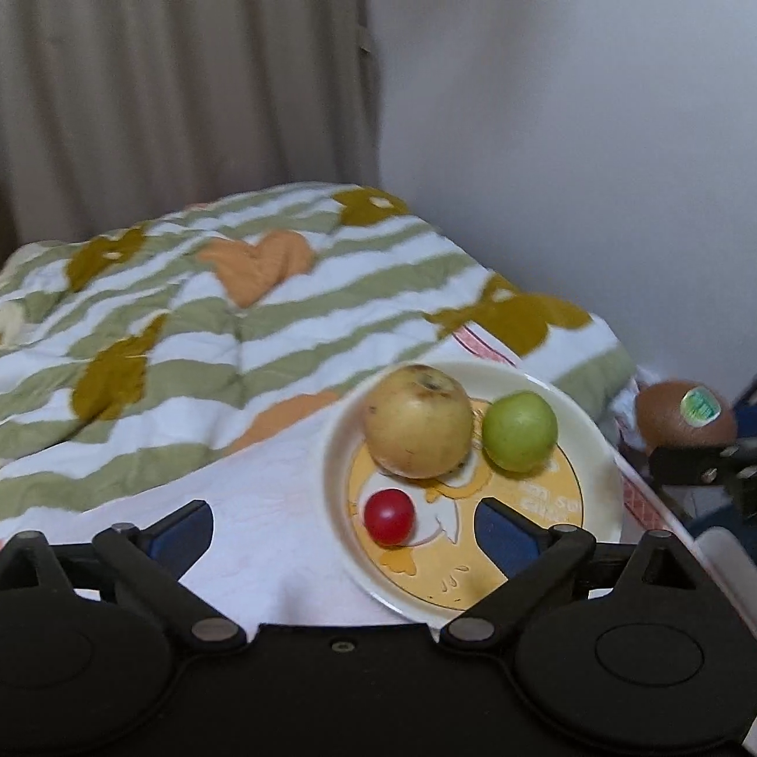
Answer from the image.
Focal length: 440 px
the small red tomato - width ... 0.03 m
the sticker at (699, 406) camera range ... 0.15 m
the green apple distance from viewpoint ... 0.26 m
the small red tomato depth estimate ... 0.24 m
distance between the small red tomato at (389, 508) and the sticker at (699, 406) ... 0.18 m
